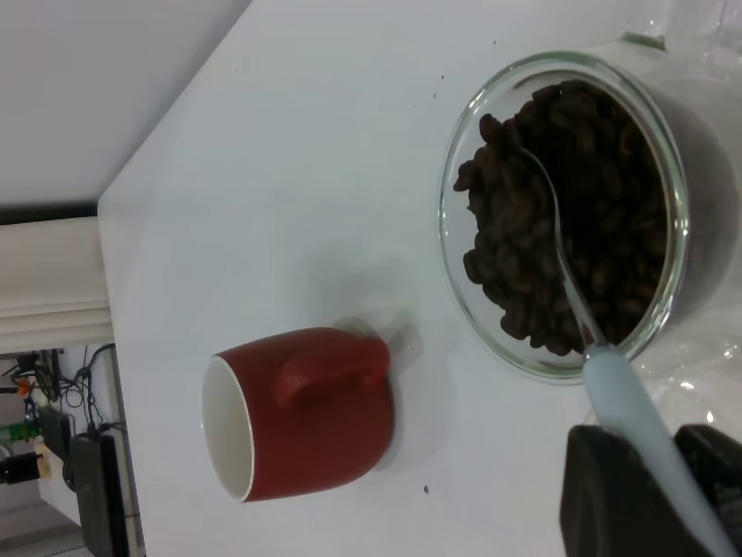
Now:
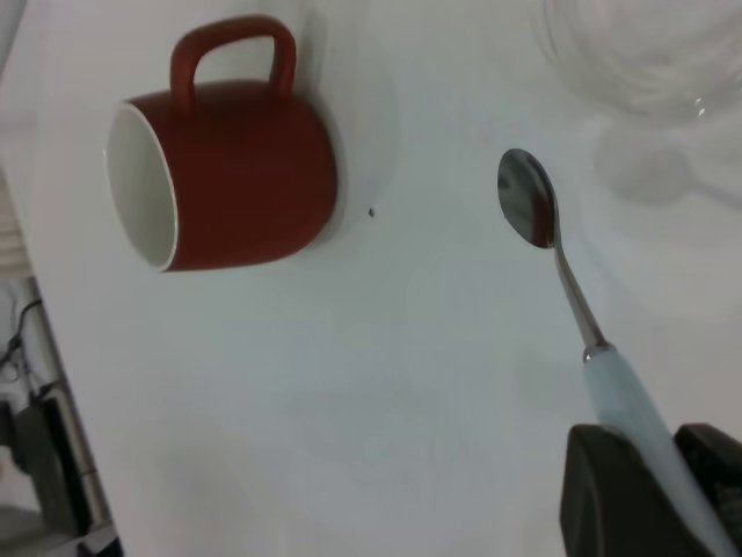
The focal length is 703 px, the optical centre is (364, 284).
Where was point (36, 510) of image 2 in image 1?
[78, 525]
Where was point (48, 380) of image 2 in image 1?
[109, 419]
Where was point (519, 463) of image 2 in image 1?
out of view
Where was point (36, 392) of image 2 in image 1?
[96, 426]
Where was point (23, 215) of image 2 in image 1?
[114, 296]
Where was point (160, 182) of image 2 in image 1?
[247, 431]
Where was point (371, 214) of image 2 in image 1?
[425, 490]
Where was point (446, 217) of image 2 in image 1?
[491, 535]
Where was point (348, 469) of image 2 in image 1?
out of view
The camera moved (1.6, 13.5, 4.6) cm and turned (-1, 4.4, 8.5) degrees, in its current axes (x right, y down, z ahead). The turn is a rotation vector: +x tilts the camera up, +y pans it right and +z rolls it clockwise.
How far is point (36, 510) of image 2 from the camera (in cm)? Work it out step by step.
In image 1: (78, 525)
Lens distortion: small
Corrected for the turn = (78, 525) rotated by (1, -4.4, -8.5) degrees = (55, 564)
Parallax in y = 564 - 510 = 54 px
Pixels from centre = 564 - 284 = 280 px
Depth = (focal length * move down - pixels from centre * move ahead) / parallax = (703 * 13.5 - 280 * 4.6) / 54 = (9490.5 - 1288) / 54 = 8202.5 / 54 = 151.9 cm
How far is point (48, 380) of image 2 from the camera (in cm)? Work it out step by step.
In image 1: (109, 419)
Lens distortion: small
Corrected for the turn = (109, 419) rotated by (1, -4.4, -8.5) degrees = (70, 451)
Parallax in y = 451 - 380 = 71 px
Pixels from centre = 451 - 284 = 167 px
Depth = (focal length * move down - pixels from centre * move ahead) / parallax = (703 * 13.5 - 167 * 4.6) / 71 = (9490.5 - 768.2) / 71 = 8722.3 / 71 = 122.8 cm
